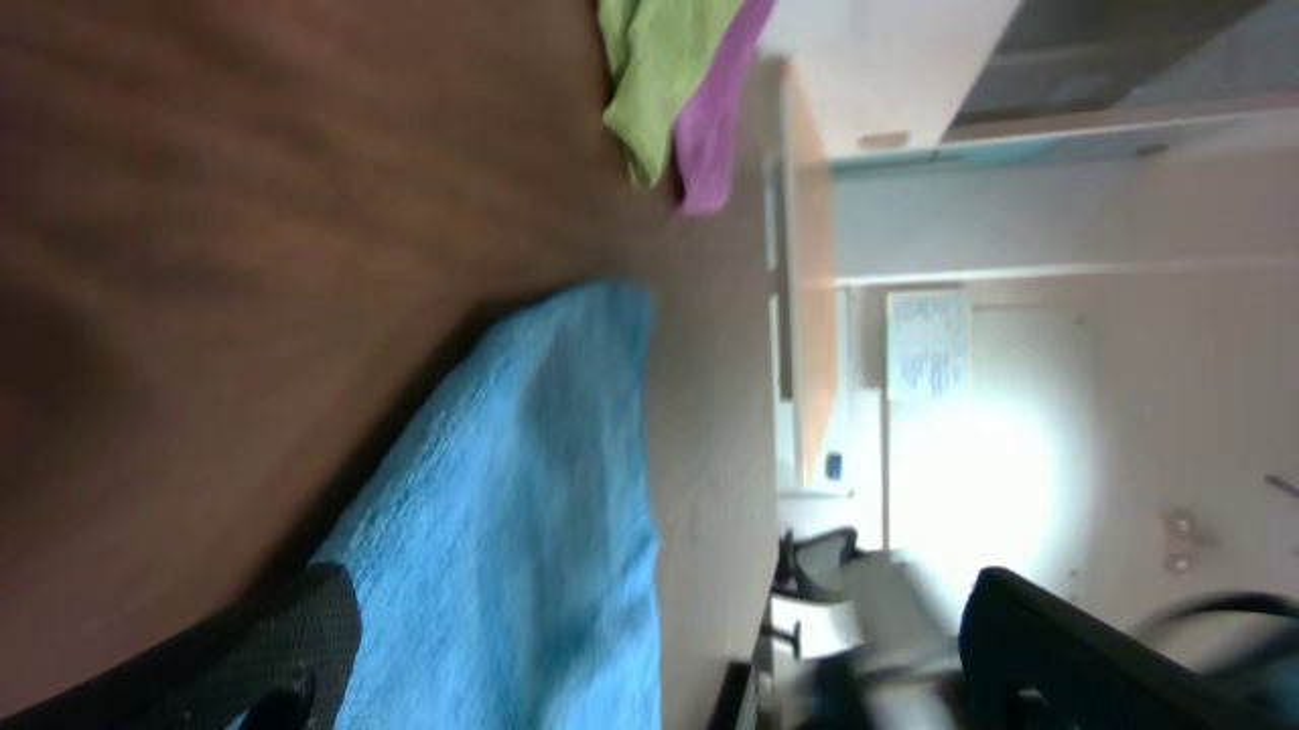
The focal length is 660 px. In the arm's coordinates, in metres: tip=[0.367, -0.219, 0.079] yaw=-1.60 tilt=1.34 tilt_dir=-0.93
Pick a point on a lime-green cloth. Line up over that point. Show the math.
Lime-green cloth: at (664, 33)
Where the gripper would land: (169, 569)
Gap right in the image ≈ 0.232 m
Gap up in the image ≈ 0.280 m
Image right, in the arm's axes = (cos(yaw), sin(yaw)) = (cos(-1.60), sin(-1.60)) = (-0.029, -1.000)
Image up, in the arm's axes = (-sin(yaw), cos(yaw)) = (1.000, -0.029)
Move = gap right × image right + gap up × image up = 0.232 × (-0.029, -1.000) + 0.280 × (1.000, -0.029) = (0.273, -0.240) m
Target = tip + move = (0.367, -0.219) + (0.273, -0.240) = (0.640, -0.459) m
Length of the move = √(0.273² + (-0.240)²) = 0.363 m
Lined up already (within 0.02 m)? 0.363 ≥ 0.02, so no
